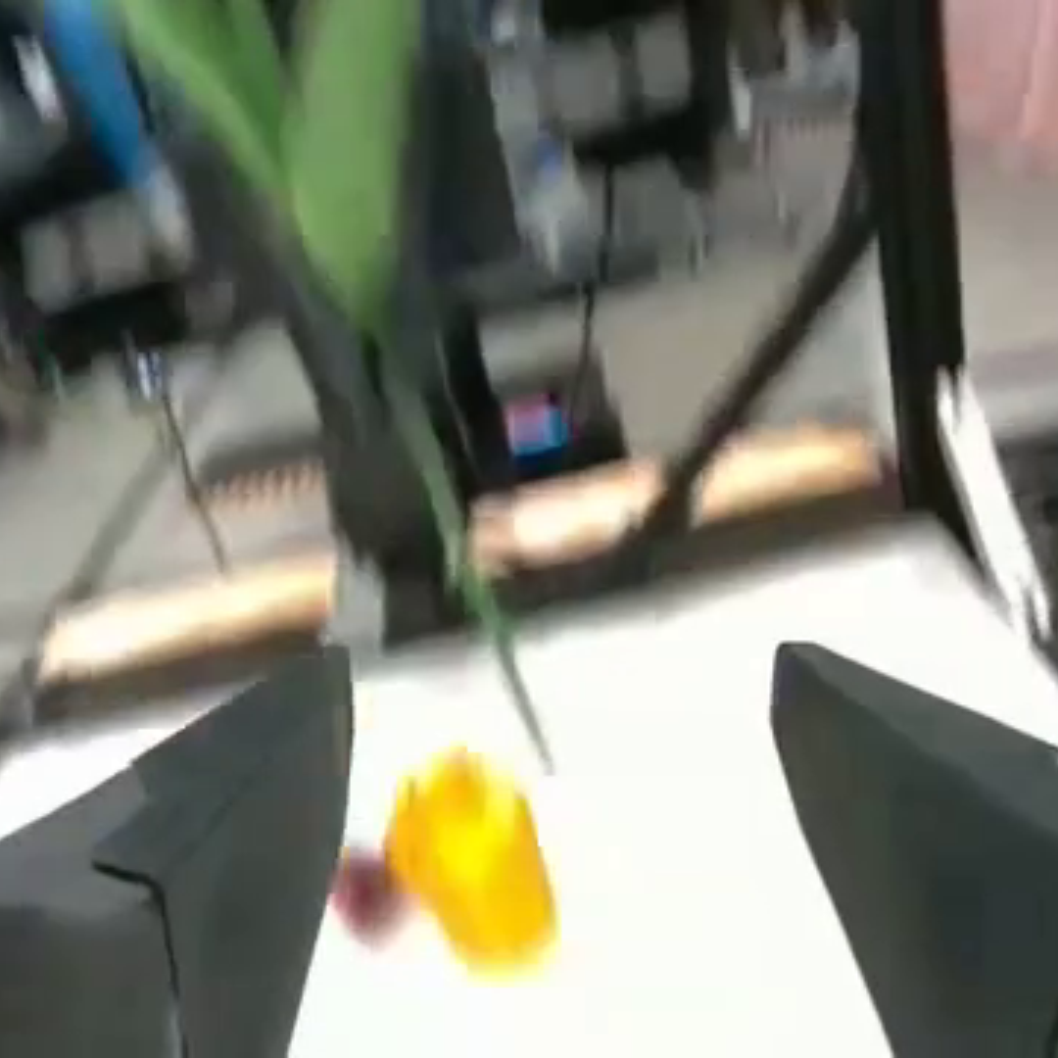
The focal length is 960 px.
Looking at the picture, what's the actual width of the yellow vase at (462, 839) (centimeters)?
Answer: 6.4
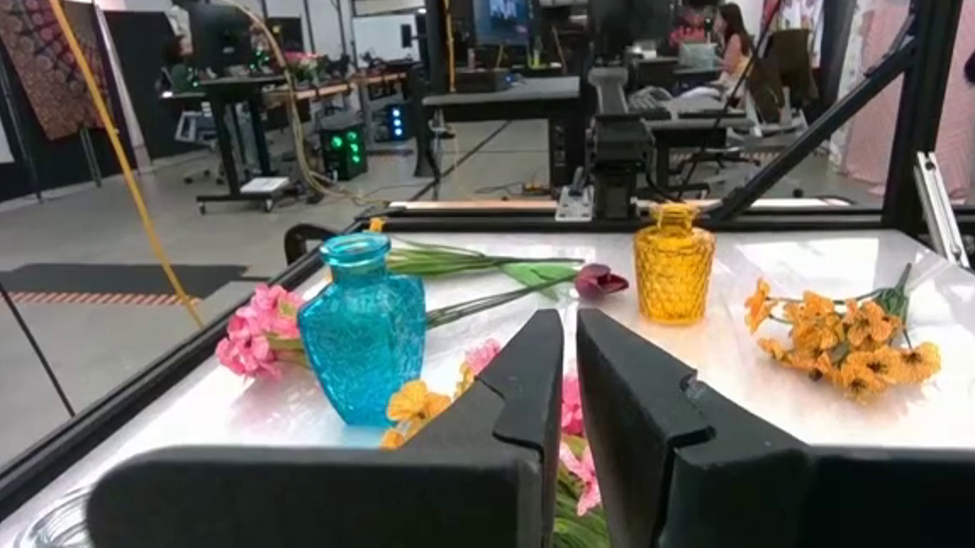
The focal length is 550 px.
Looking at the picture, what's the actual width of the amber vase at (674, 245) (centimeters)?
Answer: 6.5
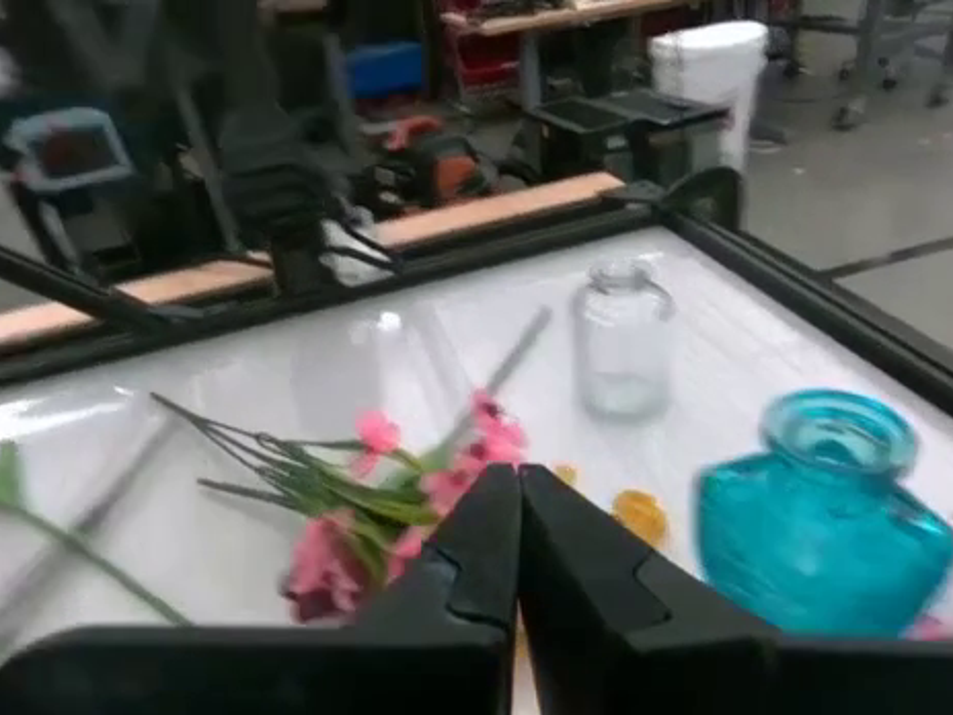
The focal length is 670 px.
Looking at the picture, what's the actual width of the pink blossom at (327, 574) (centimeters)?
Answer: 3.4
